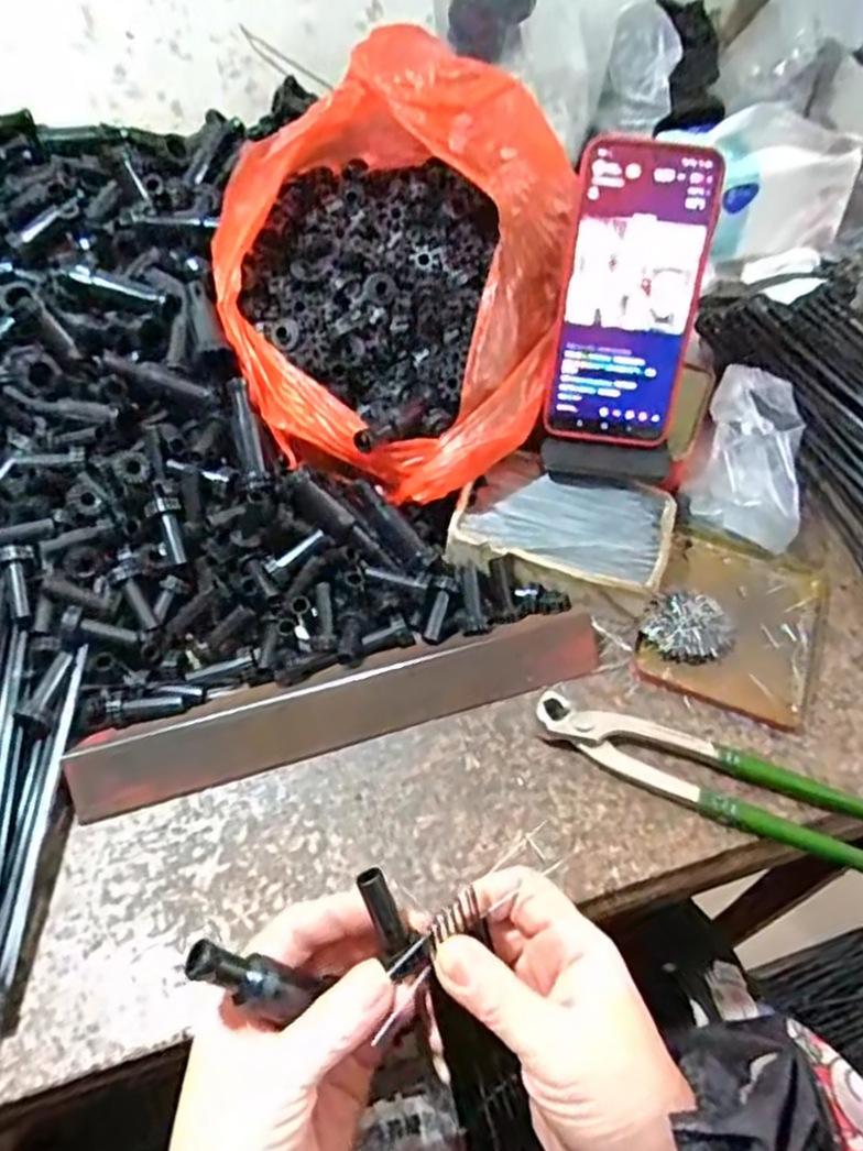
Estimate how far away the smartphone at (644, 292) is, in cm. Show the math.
Opposite edges: (656, 140), (613, 443)
True size across the line of sight ≈ 17.8 cm
Apparent size = √((656 − 613)² + (443 − 140)²) = 306 px
Focal length ≈ 790 px
Distance from the camera = focal length × true size ÷ apparent size = 790 × 17.8 ÷ 306 = 46.0 cm
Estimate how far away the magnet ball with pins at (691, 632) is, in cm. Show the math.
Opposite edges: (638, 630), (734, 630)
True size across the line of sight ≈ 5.8 cm
Apparent size = 734 − 638 = 96 px
Distance from the camera = focal length × true size ÷ apparent size = 790 × 5.8 ÷ 96 = 47.7 cm
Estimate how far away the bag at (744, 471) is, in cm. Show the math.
Opposite edges: (745, 366), (745, 541)
True size across the line of sight ≈ 11.6 cm
Apparent size = 541 − 366 = 175 px
Distance from the camera = focal length × true size ÷ apparent size = 790 × 11.6 ÷ 175 = 52.4 cm
